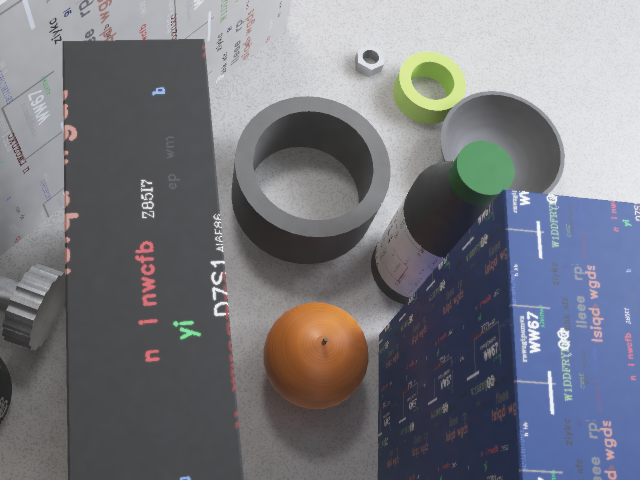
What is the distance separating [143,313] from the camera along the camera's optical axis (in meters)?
0.286

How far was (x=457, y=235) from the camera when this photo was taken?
412mm

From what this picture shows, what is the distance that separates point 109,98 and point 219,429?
5.52 inches

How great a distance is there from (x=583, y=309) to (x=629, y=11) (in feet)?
1.438

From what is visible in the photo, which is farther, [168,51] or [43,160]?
[43,160]

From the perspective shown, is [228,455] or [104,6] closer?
[228,455]

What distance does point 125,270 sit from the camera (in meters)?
0.291

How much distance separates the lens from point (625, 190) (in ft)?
1.875

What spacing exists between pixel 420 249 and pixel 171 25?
0.190 metres

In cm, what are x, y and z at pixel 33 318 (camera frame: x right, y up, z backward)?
(-15.8, -4.3, -42.9)

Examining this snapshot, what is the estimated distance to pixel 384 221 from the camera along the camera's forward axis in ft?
1.748

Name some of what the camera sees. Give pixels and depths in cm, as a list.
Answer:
- bottle [438,216]: 41.0 cm

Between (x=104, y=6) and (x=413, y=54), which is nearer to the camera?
(x=104, y=6)

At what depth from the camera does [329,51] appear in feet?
1.895

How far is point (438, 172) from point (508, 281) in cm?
13.7

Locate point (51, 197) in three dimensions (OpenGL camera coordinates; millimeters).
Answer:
(-166, 26, -481)

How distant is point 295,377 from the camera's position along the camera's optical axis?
434 millimetres

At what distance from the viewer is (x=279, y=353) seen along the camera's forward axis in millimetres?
439
